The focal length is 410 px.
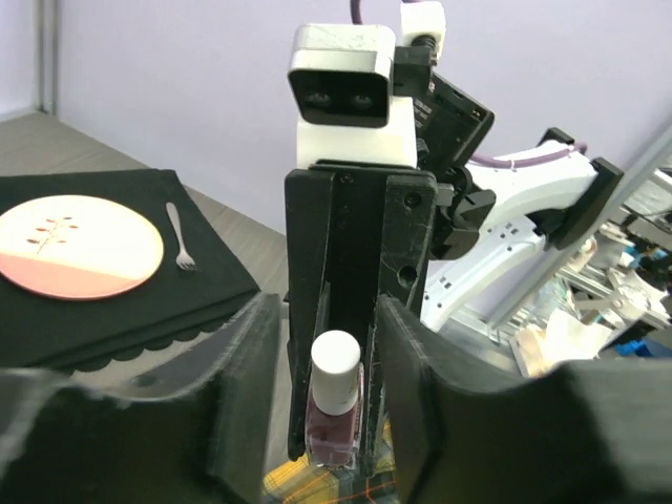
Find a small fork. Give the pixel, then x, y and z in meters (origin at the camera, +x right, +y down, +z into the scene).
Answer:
[181,236], at (-0.255, -0.029, 0.673)

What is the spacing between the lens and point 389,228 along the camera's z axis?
17.8cm

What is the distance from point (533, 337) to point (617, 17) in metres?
0.534

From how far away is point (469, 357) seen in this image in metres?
0.087

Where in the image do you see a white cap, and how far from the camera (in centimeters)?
[336, 370], 12.7 centimeters

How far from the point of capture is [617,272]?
125.6 centimetres

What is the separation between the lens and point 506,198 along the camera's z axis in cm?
36.2

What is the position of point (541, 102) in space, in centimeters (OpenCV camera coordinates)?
(31.3, -23.3, 62.6)

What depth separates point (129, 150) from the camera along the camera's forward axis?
834mm

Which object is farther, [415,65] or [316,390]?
[415,65]

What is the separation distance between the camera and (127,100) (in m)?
0.781

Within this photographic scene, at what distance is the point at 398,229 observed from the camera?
0.582 ft

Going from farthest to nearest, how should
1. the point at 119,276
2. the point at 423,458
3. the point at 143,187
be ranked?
1. the point at 143,187
2. the point at 119,276
3. the point at 423,458

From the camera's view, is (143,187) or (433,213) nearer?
(433,213)

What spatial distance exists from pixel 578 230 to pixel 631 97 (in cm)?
27.9

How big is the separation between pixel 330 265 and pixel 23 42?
33.99 inches

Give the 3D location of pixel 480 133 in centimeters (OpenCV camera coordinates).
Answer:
(9.4, -7.9, 26.8)

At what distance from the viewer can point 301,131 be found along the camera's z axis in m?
0.201

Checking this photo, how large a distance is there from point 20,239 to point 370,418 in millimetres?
575
